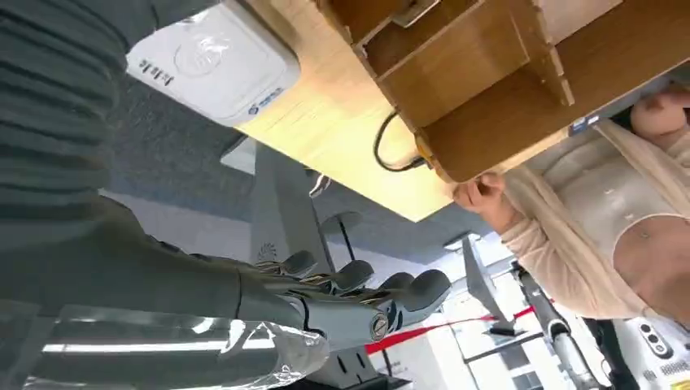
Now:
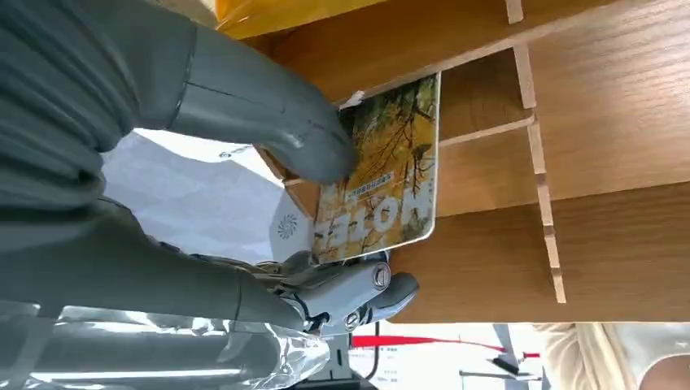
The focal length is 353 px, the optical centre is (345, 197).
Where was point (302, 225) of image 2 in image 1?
[282, 248]
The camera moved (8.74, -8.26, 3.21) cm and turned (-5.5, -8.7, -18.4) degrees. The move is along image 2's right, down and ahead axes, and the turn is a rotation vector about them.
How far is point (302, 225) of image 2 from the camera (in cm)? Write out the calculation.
Same point in image 1: (282, 248)
Lens distortion: small
Corrected for the turn = (282, 248) rotated by (5.5, 8.7, 18.4) degrees = (328, 200)
Shift in x = 328 − 302 = 26 px
Pixels from centre = 328 − 345 = -17 px
Depth = (focal length × move right − pixels from centre × move ahead) ÷ shift = (353 × 8.74 − (-17) × 3.21) ÷ 26 = (3085.22 − (-54.57)) ÷ 26 = 3139.79 ÷ 26 = 120.8 cm
